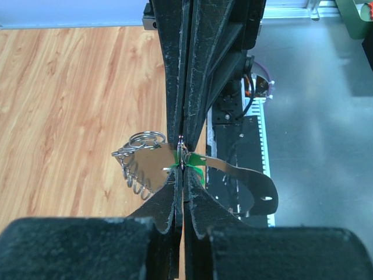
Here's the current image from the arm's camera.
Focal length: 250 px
**Taking pixel (253, 44) as the closer one, how much farther is pixel (307, 22)?
(A) 542 millimetres
(B) 1083 millimetres**
(A)

**Pixel (281, 153) is it farther from camera than pixel (70, 100)?
(A) Yes
(B) No**
(B)

**Pixel (286, 128) is how far from the camera?
(A) 981 millimetres
(B) 320 millimetres
(C) 183 millimetres
(D) 560 millimetres**
(D)

**Tell me which of pixel (218, 26) and pixel (244, 210) is more distant from the lens.
(A) pixel (218, 26)
(B) pixel (244, 210)**
(B)

**Now find how far pixel (253, 44) is from pixel (218, 26).
(A) 104 millimetres
(B) 62 millimetres
(C) 290 millimetres
(D) 174 millimetres**
(B)

